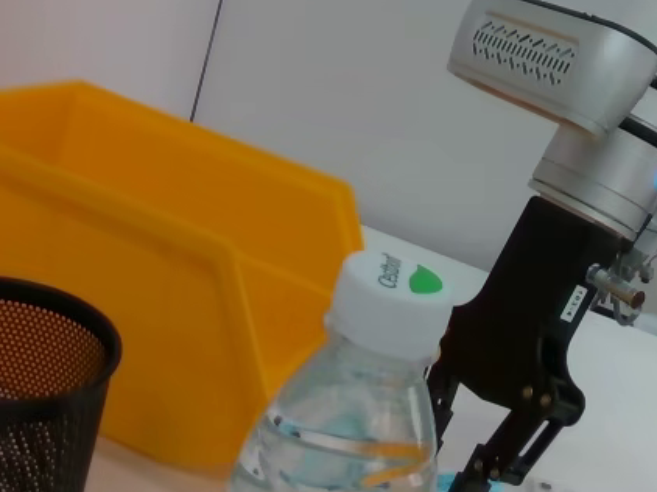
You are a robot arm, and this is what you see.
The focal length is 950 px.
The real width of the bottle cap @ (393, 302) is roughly 3.0 centimetres.
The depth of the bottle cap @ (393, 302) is 23.8 centimetres.
